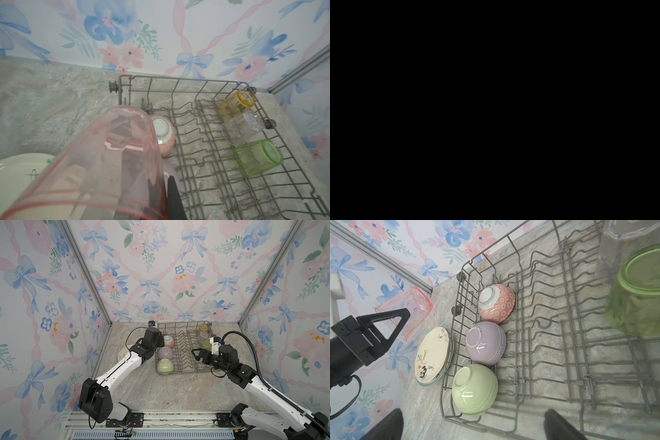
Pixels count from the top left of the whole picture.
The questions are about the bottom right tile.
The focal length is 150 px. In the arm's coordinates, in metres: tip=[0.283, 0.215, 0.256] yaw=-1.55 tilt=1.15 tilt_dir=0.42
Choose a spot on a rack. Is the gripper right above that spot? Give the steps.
Rack: at (524, 407)
Going straight down, the gripper lands at: (564, 421)
Error right in the image ≈ -0.067 m
Error up in the image ≈ 0.025 m
Image right, in the arm's axes = (cos(yaw), sin(yaw)) = (cos(-1.55), sin(-1.55)) = (0.021, -1.000)
Image up, in the arm's axes = (-sin(yaw), cos(yaw)) = (1.000, 0.021)
Move = error right × image right + error up × image up = -0.067 × (0.021, -1.000) + 0.025 × (1.000, 0.021) = (0.024, 0.068) m
New position = tip + move = (0.283, 0.215) + (0.024, 0.068) = (0.307, 0.283) m
Length of the move = √(0.024² + 0.068²) = 0.072 m
Lined up (within 0.02 m)? 0.072 ≥ 0.02, so no
